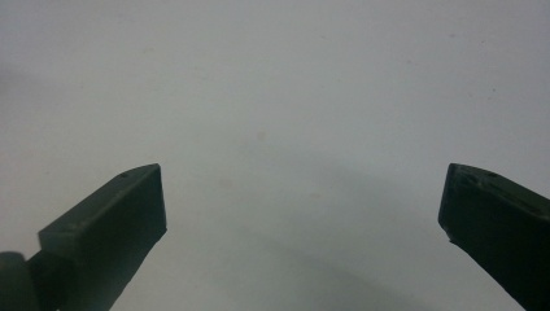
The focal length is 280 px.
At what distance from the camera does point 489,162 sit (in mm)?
178

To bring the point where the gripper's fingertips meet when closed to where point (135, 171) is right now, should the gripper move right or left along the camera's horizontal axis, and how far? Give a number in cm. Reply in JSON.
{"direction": "left", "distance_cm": 5.0}

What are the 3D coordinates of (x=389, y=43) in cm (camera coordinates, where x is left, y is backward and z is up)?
(-10.0, -24.3, 9.7)

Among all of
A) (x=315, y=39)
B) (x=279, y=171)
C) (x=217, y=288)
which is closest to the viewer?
(x=217, y=288)

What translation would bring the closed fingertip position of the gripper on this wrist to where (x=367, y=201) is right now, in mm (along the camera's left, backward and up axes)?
(-48, -59, -22)

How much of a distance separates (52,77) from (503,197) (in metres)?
0.337

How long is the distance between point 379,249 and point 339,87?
0.410 feet

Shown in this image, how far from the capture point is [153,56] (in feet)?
0.863

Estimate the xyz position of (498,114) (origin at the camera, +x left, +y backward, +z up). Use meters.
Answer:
(-0.157, -0.196, 0.028)

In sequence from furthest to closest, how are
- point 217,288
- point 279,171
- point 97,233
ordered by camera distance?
1. point 279,171
2. point 217,288
3. point 97,233

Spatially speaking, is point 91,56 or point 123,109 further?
point 91,56

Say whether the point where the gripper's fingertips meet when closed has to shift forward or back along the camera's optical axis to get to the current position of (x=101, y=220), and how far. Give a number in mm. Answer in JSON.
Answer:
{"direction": "back", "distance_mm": 48}

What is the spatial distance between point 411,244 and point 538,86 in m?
0.162

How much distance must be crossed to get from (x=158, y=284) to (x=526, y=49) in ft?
1.042

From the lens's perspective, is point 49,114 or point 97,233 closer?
point 97,233

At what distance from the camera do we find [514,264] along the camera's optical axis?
68mm

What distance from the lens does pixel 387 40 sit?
0.245m

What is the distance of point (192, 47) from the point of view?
0.265 meters

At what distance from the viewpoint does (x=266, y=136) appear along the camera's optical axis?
20.4 centimetres

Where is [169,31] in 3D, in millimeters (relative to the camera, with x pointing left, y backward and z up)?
(105, -281, 124)

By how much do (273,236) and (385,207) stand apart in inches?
2.74

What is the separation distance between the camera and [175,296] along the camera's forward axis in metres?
0.153

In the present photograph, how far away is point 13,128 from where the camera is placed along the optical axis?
0.231 m

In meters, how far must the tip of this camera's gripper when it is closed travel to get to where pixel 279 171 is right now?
0.076

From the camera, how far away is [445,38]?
0.791 feet

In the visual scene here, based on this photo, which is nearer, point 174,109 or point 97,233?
point 97,233

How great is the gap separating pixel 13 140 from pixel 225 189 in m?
0.184
